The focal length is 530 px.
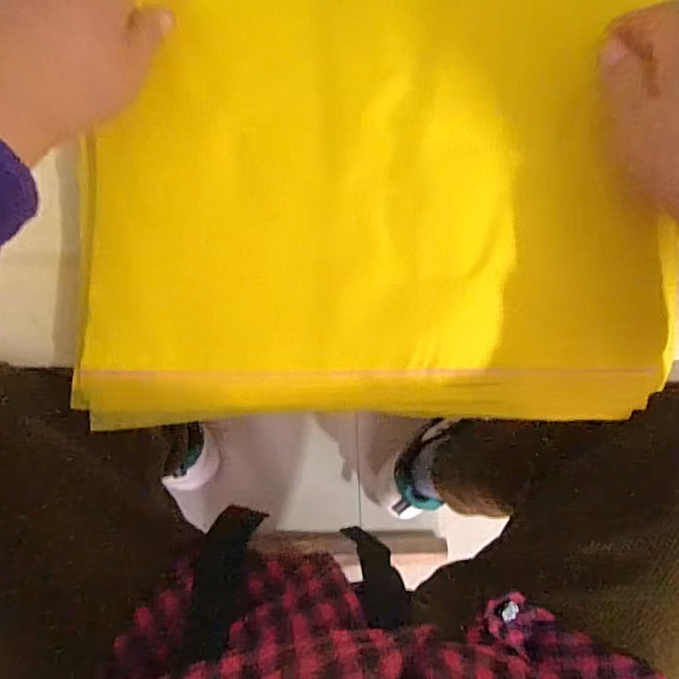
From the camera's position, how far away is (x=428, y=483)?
0.65m

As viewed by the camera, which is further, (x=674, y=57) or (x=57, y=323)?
(x=57, y=323)

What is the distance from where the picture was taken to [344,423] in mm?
757

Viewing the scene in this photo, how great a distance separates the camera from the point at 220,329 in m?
0.32

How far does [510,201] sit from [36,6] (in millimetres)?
260

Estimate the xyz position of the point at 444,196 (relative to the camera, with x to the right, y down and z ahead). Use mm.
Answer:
(65, -86, 330)

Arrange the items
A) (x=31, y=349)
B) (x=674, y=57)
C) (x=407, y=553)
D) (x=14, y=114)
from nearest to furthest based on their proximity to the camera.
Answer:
1. (x=14, y=114)
2. (x=674, y=57)
3. (x=31, y=349)
4. (x=407, y=553)

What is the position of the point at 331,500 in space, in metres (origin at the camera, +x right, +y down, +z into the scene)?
(-0.011, 0.233, 0.748)

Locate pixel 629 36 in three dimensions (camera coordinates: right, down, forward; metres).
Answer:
(0.167, -0.173, 0.312)

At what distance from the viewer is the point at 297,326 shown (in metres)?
0.32

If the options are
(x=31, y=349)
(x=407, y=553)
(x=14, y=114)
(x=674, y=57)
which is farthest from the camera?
(x=407, y=553)

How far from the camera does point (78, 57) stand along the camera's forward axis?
26.7 centimetres

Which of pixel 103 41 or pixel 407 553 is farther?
pixel 407 553

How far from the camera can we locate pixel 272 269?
0.33 metres

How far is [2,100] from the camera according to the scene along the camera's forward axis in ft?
0.81

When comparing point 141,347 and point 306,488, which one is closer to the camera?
point 141,347

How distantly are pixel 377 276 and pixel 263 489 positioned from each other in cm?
50.3

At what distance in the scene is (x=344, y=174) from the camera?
1.072 feet

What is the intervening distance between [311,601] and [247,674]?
8.0 centimetres

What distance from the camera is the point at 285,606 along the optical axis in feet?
0.95

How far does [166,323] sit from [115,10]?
0.15 meters

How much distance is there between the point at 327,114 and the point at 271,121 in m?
0.03

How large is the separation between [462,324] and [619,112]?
0.15m
